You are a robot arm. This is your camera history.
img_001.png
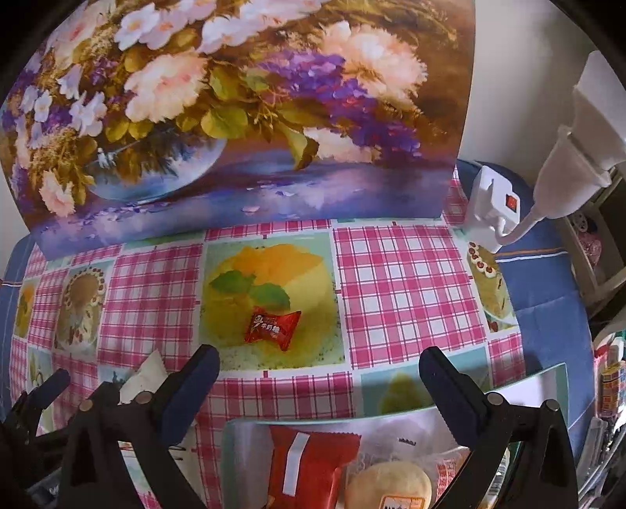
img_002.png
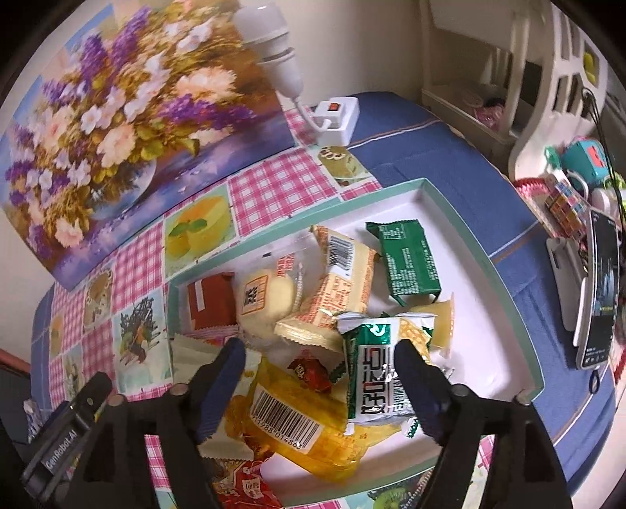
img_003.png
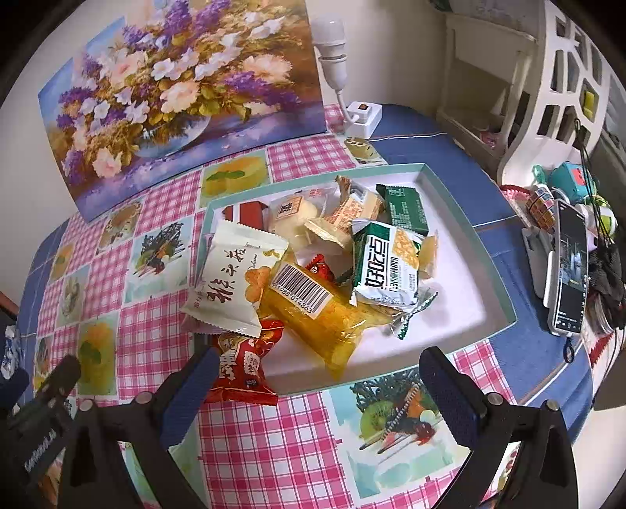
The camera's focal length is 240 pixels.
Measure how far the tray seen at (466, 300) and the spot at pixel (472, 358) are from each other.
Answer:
6.1 cm.
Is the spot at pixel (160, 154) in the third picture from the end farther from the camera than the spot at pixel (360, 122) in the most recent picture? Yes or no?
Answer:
No.
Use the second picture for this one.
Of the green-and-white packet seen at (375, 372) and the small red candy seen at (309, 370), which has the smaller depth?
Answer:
The green-and-white packet.
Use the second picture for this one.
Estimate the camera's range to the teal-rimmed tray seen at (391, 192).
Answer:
22.2 cm.
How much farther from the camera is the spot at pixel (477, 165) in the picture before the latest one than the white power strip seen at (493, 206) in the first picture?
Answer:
7.8 cm.
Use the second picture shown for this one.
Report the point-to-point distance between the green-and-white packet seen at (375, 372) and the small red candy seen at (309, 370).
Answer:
6.1 cm.
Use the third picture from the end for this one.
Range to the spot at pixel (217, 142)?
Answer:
15.6 cm.
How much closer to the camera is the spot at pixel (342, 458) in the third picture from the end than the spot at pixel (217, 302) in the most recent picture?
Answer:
5.7 cm.
